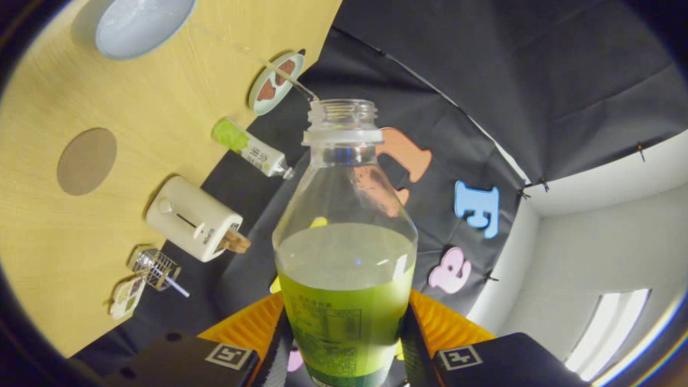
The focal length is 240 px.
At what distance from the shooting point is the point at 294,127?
0.742 m

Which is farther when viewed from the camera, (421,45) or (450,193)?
(450,193)

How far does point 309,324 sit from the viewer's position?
9.4cm

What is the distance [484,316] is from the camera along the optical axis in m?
1.200

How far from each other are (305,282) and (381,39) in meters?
1.026

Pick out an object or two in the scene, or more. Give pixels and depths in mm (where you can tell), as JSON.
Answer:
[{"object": "pale blue cup", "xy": [145, 15]}, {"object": "round patterned dish", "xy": [274, 83]}, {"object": "small wire holder", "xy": [155, 268]}, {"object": "round brown coaster", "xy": [86, 161]}, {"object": "small green-and-white bottle", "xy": [249, 147], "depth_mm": 454}, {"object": "wooden table", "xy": [199, 87]}]

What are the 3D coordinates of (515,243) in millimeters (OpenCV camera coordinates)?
(1156, 398, 1321)

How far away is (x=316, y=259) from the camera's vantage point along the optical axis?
0.087m

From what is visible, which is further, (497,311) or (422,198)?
(497,311)

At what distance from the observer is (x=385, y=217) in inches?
3.73

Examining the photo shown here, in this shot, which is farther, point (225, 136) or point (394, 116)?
point (394, 116)

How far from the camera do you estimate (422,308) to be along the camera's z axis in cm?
10.8

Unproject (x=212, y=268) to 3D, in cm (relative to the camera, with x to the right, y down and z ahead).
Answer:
(-40.7, 26.6, 64.5)

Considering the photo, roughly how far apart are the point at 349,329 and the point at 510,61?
1014mm

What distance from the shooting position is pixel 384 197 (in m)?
0.098

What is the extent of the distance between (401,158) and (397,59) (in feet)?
1.594

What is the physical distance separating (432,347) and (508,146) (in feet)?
4.277

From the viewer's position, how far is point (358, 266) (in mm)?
86
